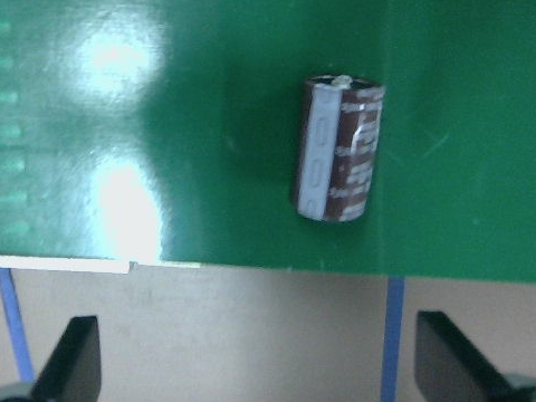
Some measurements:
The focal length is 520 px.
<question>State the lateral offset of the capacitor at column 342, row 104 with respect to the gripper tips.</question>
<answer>3.7 cm right</answer>
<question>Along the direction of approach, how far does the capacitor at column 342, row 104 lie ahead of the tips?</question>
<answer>4.3 cm</answer>
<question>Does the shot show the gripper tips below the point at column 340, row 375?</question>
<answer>no</answer>
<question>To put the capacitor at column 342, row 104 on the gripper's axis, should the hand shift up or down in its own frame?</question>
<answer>up</answer>
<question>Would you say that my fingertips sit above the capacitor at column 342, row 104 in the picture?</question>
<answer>no</answer>
